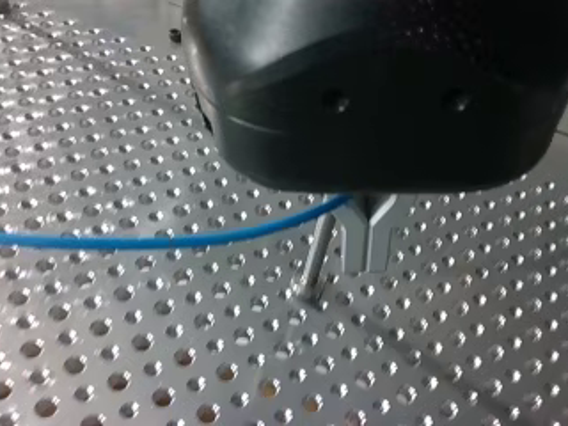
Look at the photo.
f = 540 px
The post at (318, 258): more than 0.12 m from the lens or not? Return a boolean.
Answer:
True
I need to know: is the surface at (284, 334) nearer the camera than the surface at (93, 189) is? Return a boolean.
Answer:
True
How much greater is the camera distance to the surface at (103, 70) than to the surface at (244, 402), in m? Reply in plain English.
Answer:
My estimate is 0.14 m.
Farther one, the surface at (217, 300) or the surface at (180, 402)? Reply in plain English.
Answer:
The surface at (217, 300), it's more distant.
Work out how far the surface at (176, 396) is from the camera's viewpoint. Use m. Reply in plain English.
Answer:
Estimated at 0.23 m.
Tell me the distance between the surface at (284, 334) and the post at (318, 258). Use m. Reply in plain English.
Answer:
Around 0.04 m.
